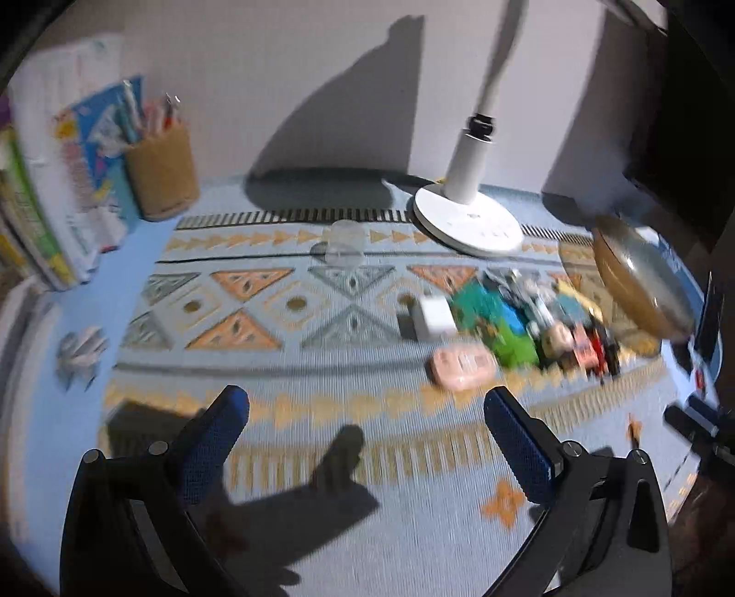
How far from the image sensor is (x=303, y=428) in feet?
0.580

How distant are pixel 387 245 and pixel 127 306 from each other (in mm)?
291

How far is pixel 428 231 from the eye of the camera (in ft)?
1.100

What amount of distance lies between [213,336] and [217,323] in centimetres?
1.3

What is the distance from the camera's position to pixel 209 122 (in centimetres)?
28.8

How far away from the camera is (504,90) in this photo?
0.285 m

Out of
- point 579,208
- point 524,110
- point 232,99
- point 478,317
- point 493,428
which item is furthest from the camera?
point 579,208

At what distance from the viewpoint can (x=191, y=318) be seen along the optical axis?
21.9 cm

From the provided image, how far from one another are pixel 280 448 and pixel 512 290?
0.912 ft

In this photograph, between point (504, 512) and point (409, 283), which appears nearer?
point (504, 512)

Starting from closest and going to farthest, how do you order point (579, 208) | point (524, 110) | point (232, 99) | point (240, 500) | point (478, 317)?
point (240, 500)
point (478, 317)
point (232, 99)
point (524, 110)
point (579, 208)

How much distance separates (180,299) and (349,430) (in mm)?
195

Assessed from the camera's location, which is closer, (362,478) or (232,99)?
(362,478)

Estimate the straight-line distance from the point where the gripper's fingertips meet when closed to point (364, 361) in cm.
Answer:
8.5

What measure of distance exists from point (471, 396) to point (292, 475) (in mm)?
144

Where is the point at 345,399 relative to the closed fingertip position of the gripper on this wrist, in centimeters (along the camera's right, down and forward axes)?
(-1.3, 3.1, 6.4)

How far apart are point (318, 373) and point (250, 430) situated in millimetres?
66

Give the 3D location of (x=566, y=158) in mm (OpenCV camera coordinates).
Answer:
(373, -275, 370)

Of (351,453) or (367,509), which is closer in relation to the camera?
(367,509)

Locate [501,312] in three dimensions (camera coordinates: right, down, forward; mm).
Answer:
(125, 5, 237)

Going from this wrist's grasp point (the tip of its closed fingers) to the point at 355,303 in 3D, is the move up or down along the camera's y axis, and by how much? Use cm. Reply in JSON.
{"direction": "up", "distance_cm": 3.8}

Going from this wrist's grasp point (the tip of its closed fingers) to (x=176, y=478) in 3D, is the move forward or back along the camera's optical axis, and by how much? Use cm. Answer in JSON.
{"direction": "back", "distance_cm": 7.6}

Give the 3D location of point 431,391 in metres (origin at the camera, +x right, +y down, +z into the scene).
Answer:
(0.051, 0.064, 0.205)

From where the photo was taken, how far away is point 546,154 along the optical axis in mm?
369

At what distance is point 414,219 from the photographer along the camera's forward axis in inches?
13.67

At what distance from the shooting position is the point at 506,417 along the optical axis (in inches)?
3.48

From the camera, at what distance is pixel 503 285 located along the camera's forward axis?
10.77 inches
